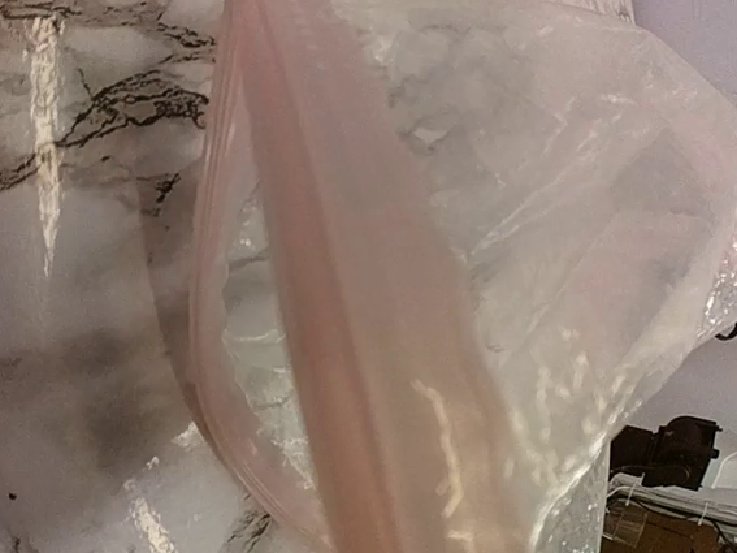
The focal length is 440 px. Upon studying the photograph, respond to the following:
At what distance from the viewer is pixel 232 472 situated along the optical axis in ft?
0.369

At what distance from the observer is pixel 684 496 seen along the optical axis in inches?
23.09

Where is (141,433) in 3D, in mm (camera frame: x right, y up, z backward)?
(-56, -38, -92)

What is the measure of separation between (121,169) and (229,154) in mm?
27

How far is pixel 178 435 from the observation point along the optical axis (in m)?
0.100

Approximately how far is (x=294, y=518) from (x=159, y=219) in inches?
3.89

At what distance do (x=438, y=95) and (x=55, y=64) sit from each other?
0.443 ft

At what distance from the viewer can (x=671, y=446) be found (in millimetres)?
397

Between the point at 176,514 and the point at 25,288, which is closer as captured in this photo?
the point at 25,288

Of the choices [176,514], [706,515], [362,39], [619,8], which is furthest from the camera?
[706,515]

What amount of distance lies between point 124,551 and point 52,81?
11.3 cm

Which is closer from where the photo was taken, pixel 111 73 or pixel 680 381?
pixel 111 73

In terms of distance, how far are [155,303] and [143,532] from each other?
62 mm

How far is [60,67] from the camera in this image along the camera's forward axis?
0.227ft

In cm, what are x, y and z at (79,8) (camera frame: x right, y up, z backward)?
(-6.3, 5.7, -6.9)

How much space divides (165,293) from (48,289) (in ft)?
0.092

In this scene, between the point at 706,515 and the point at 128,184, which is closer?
the point at 128,184

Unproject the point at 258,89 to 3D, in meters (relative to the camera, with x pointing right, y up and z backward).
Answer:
(-0.028, 0.047, -0.102)

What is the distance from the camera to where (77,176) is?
77mm

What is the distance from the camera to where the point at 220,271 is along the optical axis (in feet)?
0.345

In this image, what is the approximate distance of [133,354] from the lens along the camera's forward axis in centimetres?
9.0

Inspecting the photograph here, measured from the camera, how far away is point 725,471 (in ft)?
1.135

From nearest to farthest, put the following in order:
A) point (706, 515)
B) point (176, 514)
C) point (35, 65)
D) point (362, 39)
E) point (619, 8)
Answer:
point (35, 65) < point (176, 514) < point (362, 39) < point (619, 8) < point (706, 515)
